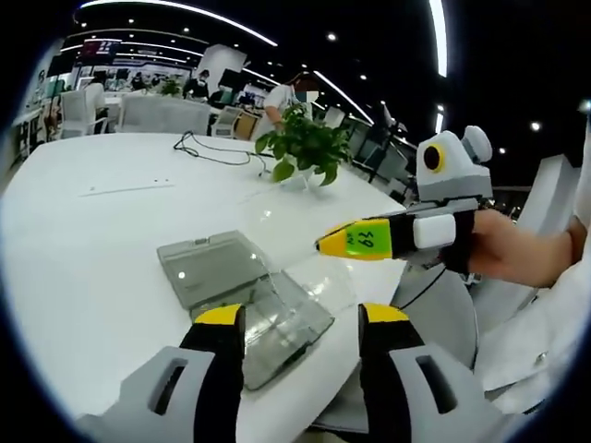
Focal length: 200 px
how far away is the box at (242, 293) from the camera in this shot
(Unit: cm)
About 24.8 centimetres from the camera.
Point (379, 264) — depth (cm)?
Depth: 53.4 centimetres.
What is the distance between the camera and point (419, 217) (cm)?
I'd say 11.0 centimetres.
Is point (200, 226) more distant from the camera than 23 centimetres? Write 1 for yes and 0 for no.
1
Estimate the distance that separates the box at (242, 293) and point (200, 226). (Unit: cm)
Somewhere around 19.3 centimetres.
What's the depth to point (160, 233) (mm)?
Point (160, 233) sits about 296 millimetres away.
